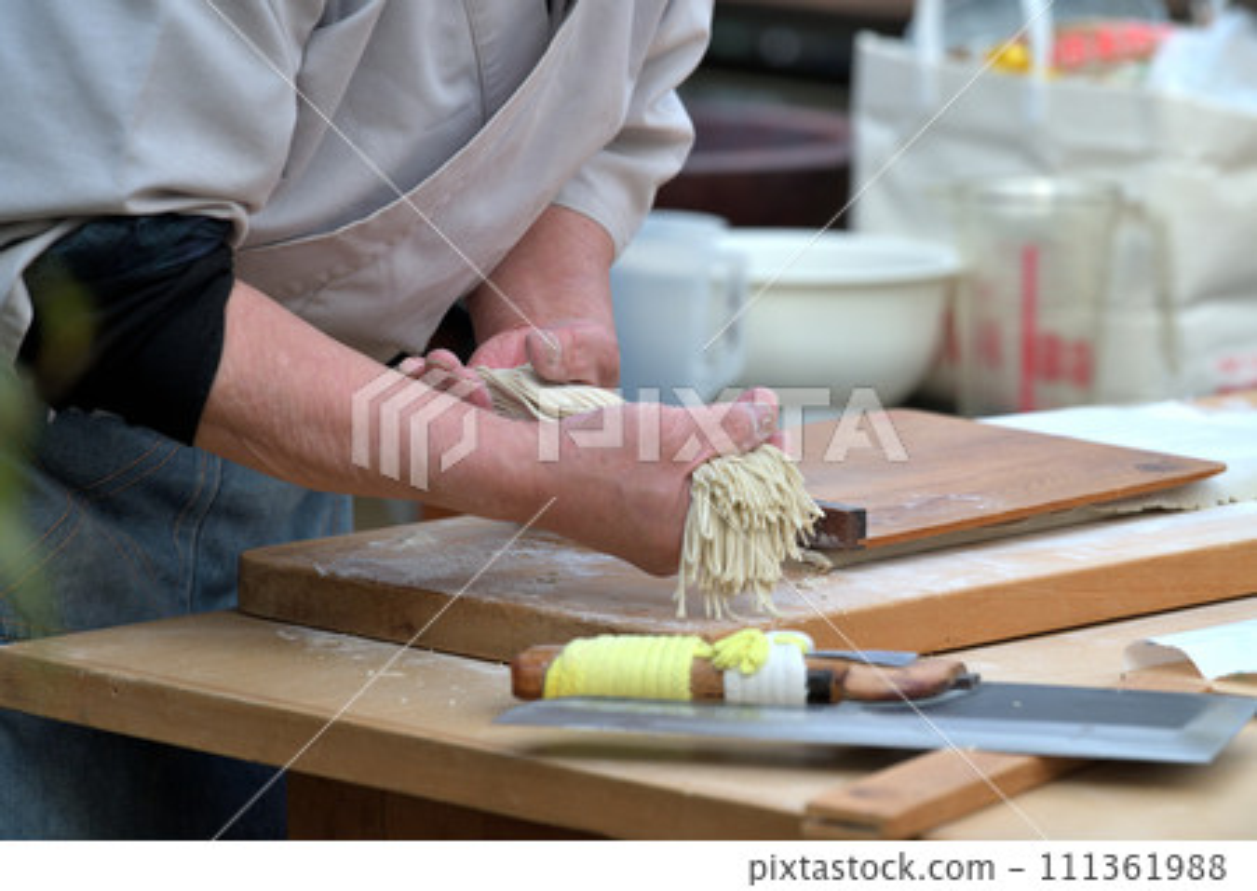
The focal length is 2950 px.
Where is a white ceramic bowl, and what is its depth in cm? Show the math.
Position in the image: (842, 311)
Endpoints: (750, 308), (942, 314)
Size in the image = √((942 - 750)² + (314 - 308)²) = 192 px
True size ≈ 19.2 cm
Distance = focal length × true size / size in the image = 2950 × 19.2 / 192 = 295.0 cm
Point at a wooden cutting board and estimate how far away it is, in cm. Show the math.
Position in the image: (844, 604)
Endpoints: (241, 604), (1255, 537)
Size in the image = √((1255 - 241)² + (604 - 537)²) = 1016 px
True size ≈ 58.1 cm
Distance = focal length × true size / size in the image = 2950 × 58.1 / 1016 = 168.7 cm
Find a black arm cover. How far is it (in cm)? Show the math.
Position in the image: (132, 319)
Endpoints: (85, 409), (185, 216)
Size in the image = √((185 - 85)² + (409 - 216)²) = 217 px
True size ≈ 11.5 cm
Distance = focal length × true size / size in the image = 2950 × 11.5 / 217 = 156.3 cm
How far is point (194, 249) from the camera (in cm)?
156.1
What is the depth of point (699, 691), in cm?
144.5
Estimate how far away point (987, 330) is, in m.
3.078
